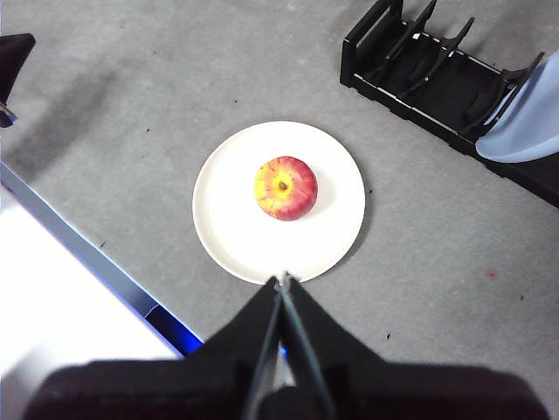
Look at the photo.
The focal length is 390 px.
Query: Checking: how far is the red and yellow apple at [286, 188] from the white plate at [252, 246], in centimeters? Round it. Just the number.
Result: 8
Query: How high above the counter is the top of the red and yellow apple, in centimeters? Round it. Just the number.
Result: 6
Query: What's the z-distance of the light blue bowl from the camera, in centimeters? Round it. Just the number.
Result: 38
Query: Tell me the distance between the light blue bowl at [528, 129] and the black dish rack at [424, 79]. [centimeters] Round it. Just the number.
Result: 14
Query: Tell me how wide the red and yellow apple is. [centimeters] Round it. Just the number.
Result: 7
